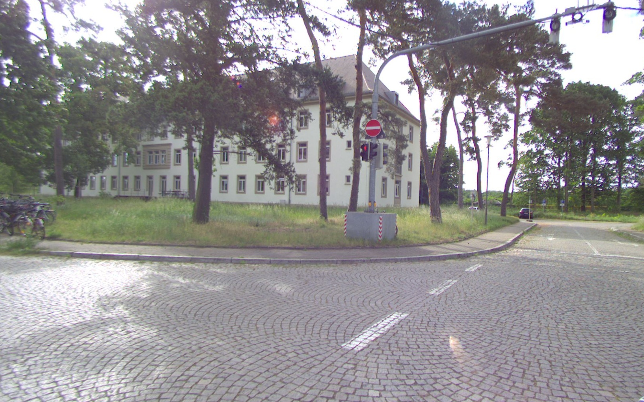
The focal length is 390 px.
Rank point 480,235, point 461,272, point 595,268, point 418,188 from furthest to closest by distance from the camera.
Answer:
point 418,188, point 480,235, point 595,268, point 461,272

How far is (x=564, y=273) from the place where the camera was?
332 inches

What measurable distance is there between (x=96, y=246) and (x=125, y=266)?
3204 millimetres

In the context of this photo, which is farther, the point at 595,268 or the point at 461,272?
the point at 595,268

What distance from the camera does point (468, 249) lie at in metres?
12.8

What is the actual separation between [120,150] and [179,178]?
14.3m

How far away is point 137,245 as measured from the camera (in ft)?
37.5

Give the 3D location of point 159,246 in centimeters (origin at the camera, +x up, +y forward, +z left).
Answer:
(-124, 1116, 453)

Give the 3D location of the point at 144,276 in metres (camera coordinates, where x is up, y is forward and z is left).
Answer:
(-1.33, 7.29, 3.25)

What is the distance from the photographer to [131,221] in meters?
13.8

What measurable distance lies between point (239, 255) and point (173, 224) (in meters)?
6.04

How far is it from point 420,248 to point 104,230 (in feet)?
33.7

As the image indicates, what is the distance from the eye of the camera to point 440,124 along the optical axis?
1968cm

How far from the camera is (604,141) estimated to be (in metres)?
76.2

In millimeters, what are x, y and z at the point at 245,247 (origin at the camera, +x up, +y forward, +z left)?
(-1303, 11415, 2205)

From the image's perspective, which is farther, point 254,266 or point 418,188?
point 418,188

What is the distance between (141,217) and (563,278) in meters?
15.3

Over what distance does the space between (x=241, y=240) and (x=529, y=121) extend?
36413 mm

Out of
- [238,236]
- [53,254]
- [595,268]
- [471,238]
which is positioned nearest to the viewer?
[595,268]

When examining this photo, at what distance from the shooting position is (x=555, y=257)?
11.3 metres

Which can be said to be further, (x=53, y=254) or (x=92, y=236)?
(x=92, y=236)

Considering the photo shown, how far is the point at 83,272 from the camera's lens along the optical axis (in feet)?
24.8

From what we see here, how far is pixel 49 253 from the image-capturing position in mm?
10156
